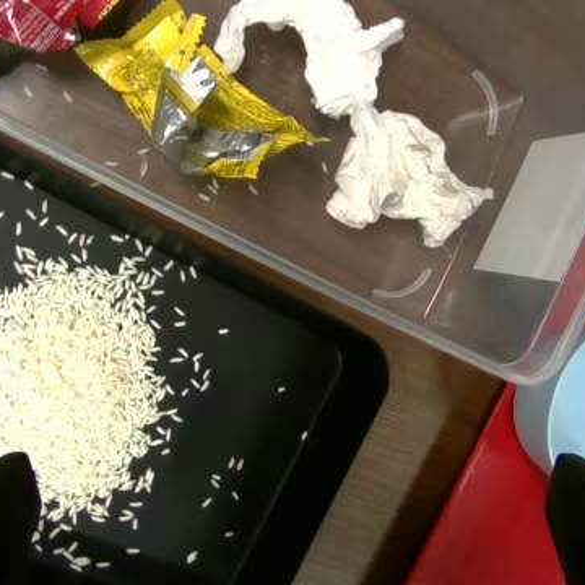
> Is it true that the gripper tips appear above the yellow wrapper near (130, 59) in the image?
No.
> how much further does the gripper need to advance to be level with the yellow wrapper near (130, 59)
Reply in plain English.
Estimated 19.8 cm.
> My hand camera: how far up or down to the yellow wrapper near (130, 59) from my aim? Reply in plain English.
Should be 6.3 cm up.
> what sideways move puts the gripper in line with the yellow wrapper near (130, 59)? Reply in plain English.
That's 7.7 cm left.
